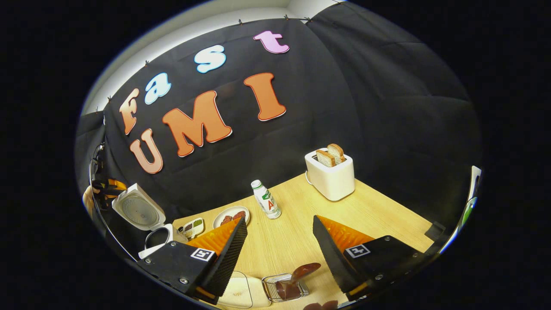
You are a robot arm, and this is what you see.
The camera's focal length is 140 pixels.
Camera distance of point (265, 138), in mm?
751 mm
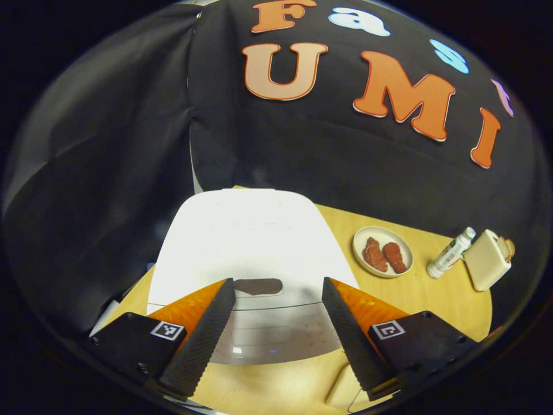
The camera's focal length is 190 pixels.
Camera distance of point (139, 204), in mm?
604 mm
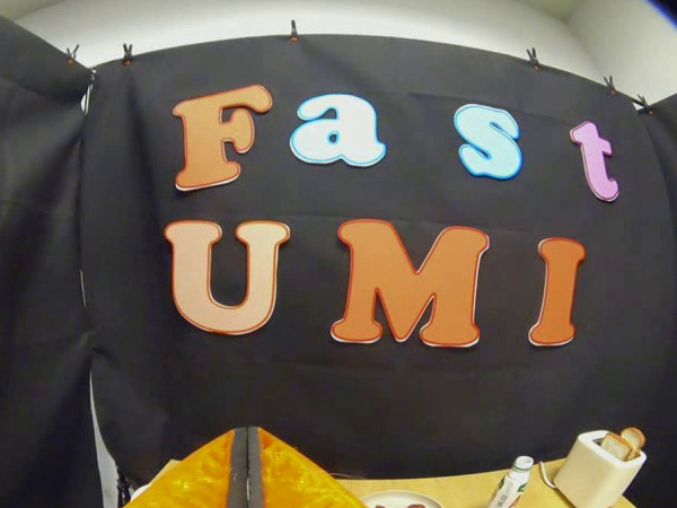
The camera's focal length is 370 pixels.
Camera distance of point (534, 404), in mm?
801 mm
